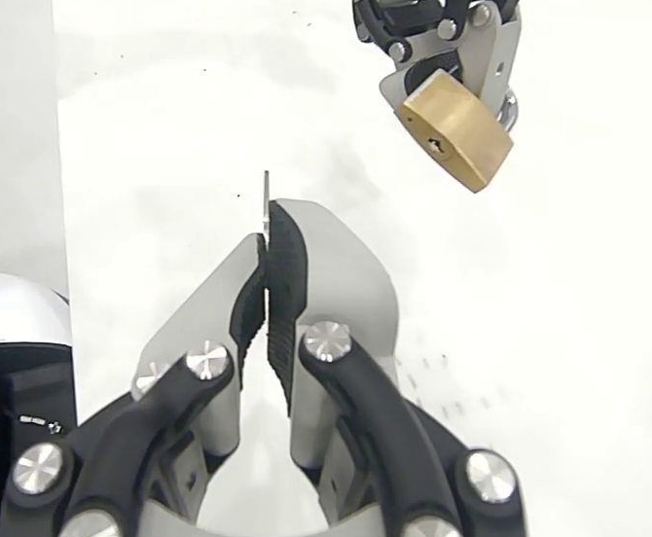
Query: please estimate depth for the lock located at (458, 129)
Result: 18.9 centimeters
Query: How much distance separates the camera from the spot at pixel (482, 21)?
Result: 18.1 centimeters
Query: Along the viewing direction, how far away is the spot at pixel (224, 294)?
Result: 10.3 centimeters
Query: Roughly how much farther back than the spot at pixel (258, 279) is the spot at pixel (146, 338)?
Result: 21.3 centimeters
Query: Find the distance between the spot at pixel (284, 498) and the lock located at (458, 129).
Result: 23.2 centimeters
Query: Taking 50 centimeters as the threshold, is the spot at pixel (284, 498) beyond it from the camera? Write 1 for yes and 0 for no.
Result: 0
